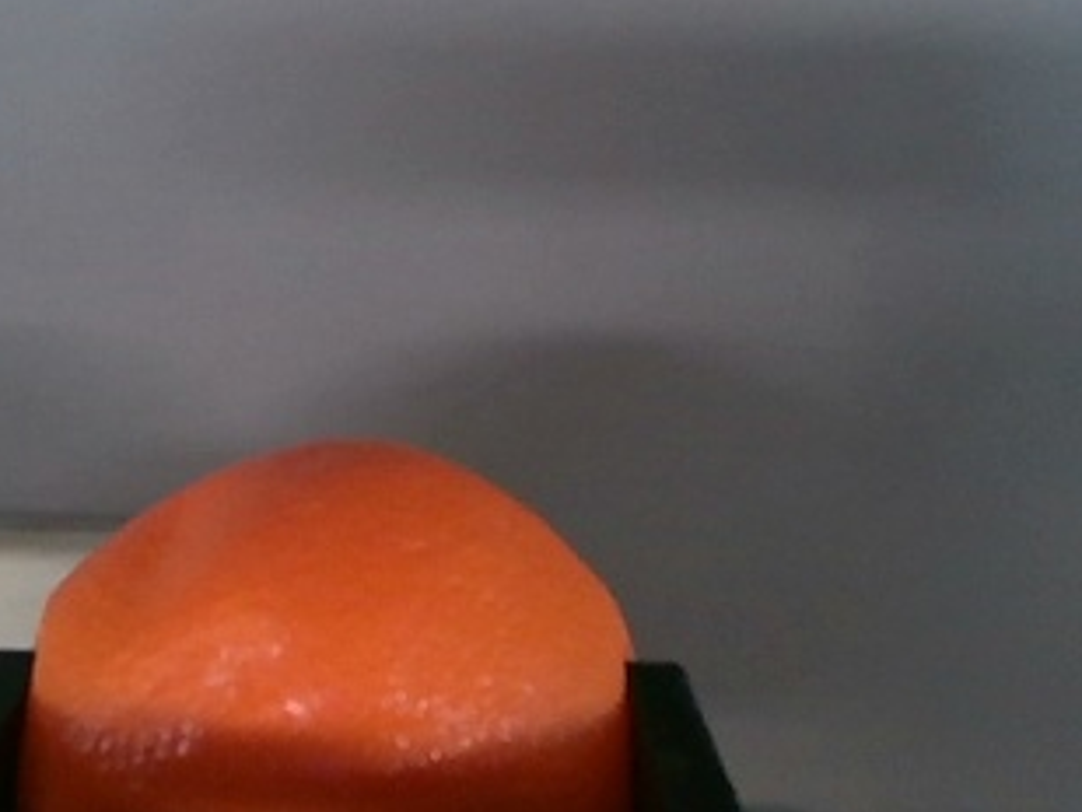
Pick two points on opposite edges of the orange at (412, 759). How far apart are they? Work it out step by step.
True size ≈ 6.1 cm
Edges: (26, 759), (625, 759)
Apparent size = 625 - 26 = 599 px
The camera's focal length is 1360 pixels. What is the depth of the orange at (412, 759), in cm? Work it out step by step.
Depth = focal length × true size / apparent size = 1360 × 6.1 / 599 = 13.8 cm
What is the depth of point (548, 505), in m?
0.260
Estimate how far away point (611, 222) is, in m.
0.250
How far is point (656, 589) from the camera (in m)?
0.265
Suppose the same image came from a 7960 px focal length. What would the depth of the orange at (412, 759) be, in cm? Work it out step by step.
Depth = focal length × true size / apparent size = 7960 × 6.1 / 599 = 81.1 cm
